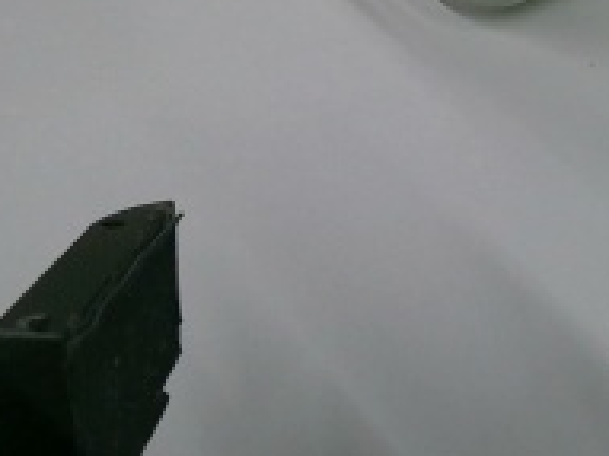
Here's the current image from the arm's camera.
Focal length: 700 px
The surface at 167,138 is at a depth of 19.1 cm.
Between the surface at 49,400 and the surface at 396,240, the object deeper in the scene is the surface at 396,240.
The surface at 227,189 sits 18.2 cm from the camera.
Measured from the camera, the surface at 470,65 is 21.9 cm away.
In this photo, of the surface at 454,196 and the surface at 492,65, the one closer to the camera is the surface at 454,196.
